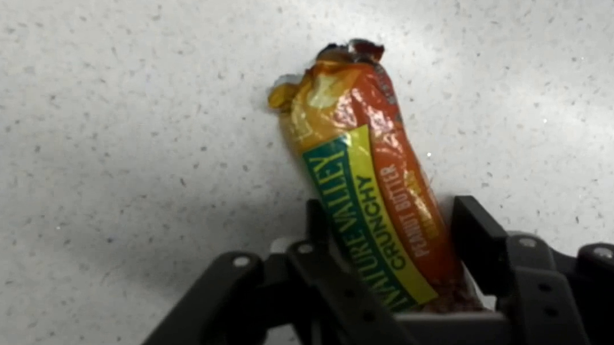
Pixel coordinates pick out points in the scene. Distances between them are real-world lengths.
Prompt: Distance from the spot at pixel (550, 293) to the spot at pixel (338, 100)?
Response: 81 mm

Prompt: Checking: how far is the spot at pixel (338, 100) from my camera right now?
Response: 137 mm

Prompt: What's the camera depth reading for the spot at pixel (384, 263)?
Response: 143 mm

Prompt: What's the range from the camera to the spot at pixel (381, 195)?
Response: 140 mm

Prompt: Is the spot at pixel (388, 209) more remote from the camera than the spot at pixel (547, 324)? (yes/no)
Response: yes

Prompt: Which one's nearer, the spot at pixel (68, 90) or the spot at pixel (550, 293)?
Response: the spot at pixel (550, 293)

